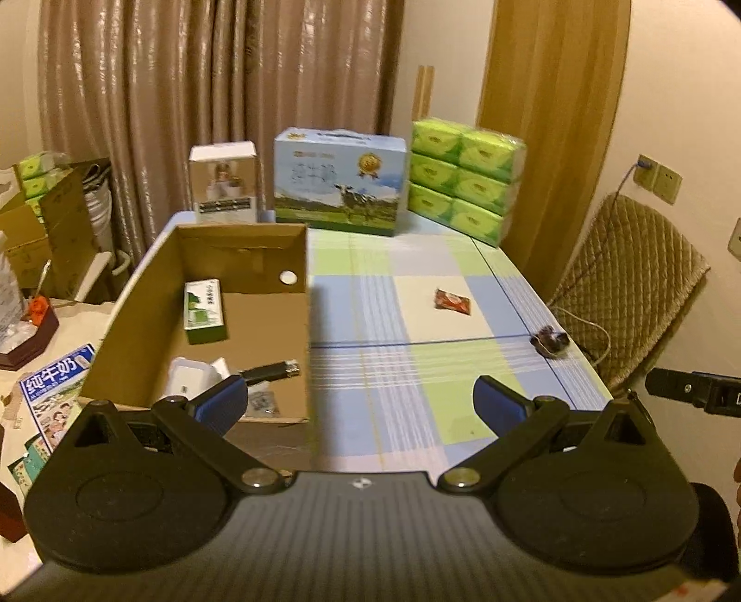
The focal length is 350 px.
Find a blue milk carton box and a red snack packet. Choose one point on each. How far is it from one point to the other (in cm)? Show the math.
Blue milk carton box: pixel (340, 183), depth ≈ 70.0 cm
Red snack packet: pixel (453, 301), depth ≈ 59.3 cm
Difference across the image ≈ 32.0 cm
Depth difference = 70.0 - 59.3 = 10.7 cm
Distance = sqrt(difference across the image^2 + depth difference^2) = sqrt(32.0^2 + 10.7^2) = 33.7 cm
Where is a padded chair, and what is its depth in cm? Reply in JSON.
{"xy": [634, 287], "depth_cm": 74.0}
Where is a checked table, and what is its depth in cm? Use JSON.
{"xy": [416, 370], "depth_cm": 46.9}
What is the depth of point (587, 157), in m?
0.856
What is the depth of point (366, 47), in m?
1.257
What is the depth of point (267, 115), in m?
1.369
